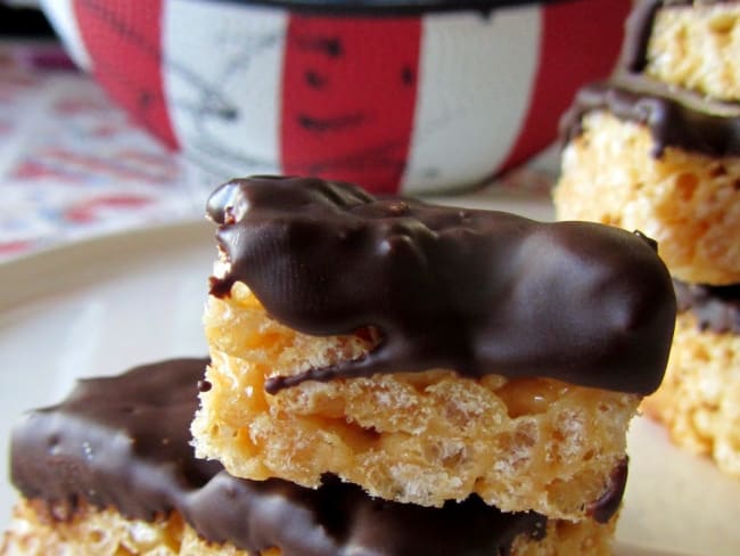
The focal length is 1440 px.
**Can u tell how long the chocolate dipped rice krispie treat seen at (428, 349) is
Round it.**
0.05m.

